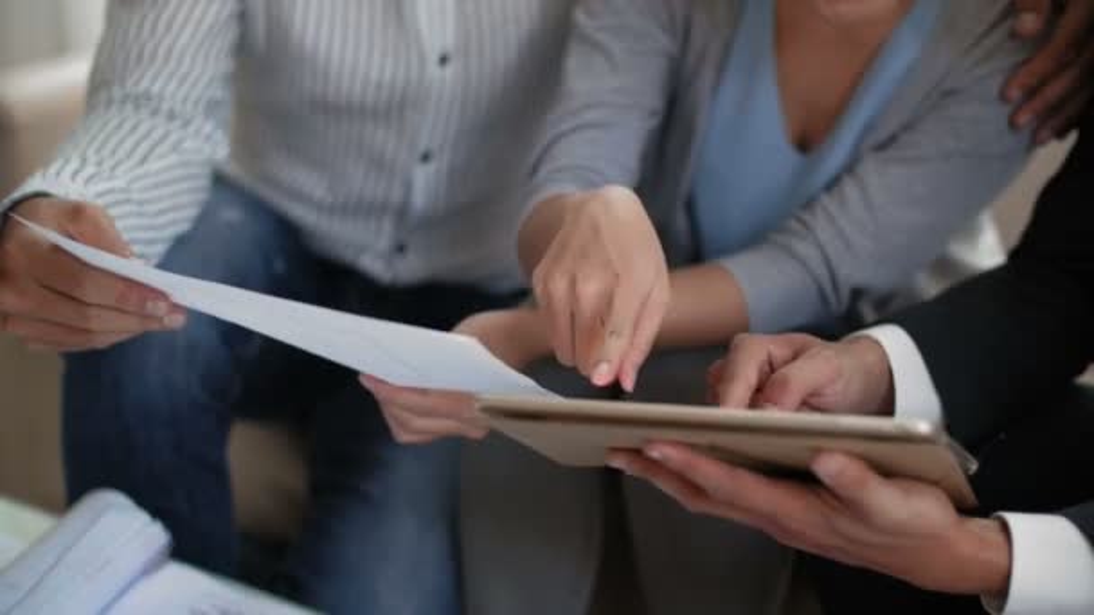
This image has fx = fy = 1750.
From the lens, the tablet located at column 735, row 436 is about 75.4 cm away.
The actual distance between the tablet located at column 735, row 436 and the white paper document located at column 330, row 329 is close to 20.4 cm.
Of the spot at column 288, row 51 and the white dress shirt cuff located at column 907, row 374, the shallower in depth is the white dress shirt cuff located at column 907, row 374.
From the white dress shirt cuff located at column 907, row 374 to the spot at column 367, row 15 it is 41.9 cm.
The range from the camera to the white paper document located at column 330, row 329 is 82.9 cm.
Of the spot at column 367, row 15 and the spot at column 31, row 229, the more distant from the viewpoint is the spot at column 367, row 15.
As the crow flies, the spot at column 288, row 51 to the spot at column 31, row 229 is 25.1 cm.
